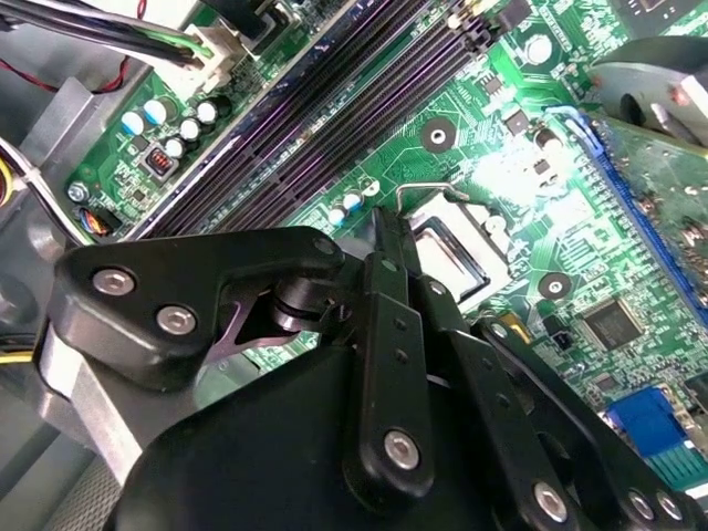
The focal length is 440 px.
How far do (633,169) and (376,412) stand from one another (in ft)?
0.338

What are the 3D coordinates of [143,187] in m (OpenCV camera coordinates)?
(-0.081, -0.029, 0.169)

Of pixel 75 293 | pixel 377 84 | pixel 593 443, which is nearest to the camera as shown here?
pixel 75 293

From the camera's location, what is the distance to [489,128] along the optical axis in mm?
146

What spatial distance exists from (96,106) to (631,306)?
0.220 m

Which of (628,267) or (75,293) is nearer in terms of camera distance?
(75,293)

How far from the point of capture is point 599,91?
118 mm

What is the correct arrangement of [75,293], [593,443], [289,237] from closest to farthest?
[75,293] < [593,443] < [289,237]

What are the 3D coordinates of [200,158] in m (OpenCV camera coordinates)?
(-0.051, -0.035, 0.147)

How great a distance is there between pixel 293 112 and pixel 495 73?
0.217 ft

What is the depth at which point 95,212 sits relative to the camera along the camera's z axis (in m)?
0.171

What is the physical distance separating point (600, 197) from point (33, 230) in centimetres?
23.5

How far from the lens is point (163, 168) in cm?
15.7

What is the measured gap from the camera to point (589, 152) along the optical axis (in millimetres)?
136

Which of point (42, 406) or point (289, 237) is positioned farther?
point (289, 237)

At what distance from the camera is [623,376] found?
0.186 meters

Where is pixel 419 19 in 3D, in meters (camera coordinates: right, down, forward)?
(0.021, -0.075, 0.134)

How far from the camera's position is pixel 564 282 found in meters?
0.168

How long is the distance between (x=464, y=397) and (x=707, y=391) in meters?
0.155

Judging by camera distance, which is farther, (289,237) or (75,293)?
(289,237)

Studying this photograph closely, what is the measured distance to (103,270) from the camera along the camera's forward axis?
0.074m

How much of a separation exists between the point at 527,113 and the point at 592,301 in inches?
3.14

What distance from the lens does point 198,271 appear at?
85mm
